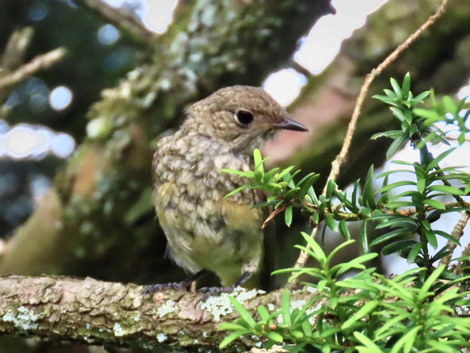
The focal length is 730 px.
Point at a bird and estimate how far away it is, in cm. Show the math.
Position in the image: (207, 188)
Edges: (206, 292), (230, 86)
Span in the image = √((230 - 206)² + (292 - 86)²) = 207 px
True span ≈ 10.0 cm
Depth = focal length × true span / span in the image = 730 × 10.0 / 207 = 35.3 cm
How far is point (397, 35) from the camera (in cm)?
36.8
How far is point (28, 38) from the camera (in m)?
0.402
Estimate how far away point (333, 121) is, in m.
0.379
